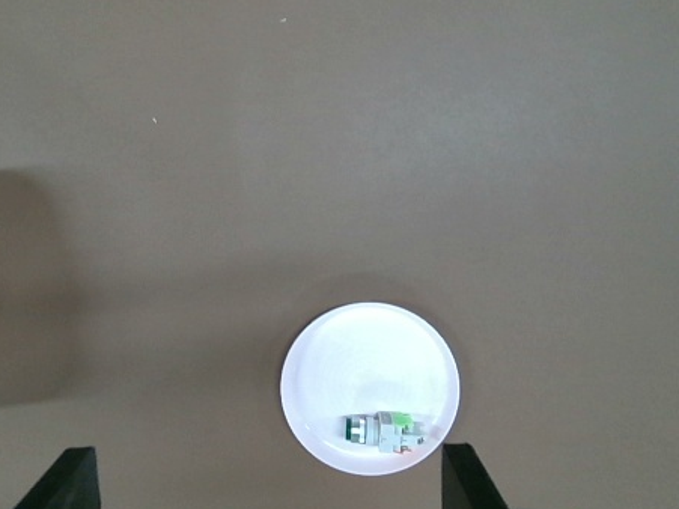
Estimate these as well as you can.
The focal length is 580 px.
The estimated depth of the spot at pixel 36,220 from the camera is 0.603 meters.
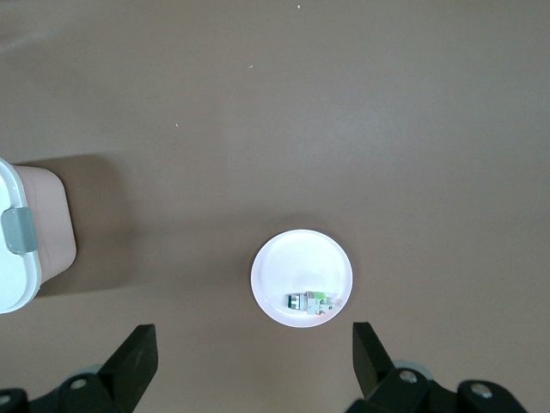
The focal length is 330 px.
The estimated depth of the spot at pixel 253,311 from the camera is 0.631 meters.
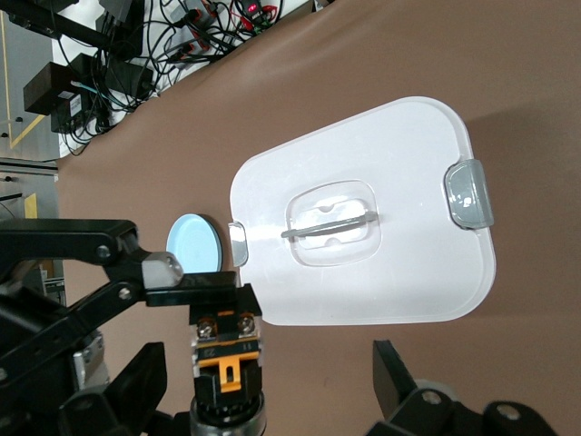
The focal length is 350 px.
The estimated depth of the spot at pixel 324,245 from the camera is 0.421 meters.
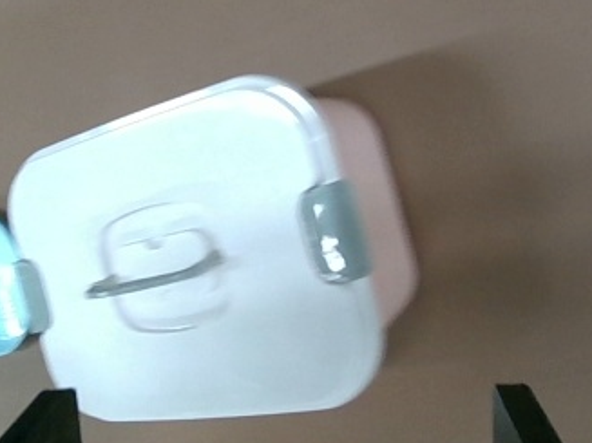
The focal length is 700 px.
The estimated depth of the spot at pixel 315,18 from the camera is 0.597 meters.
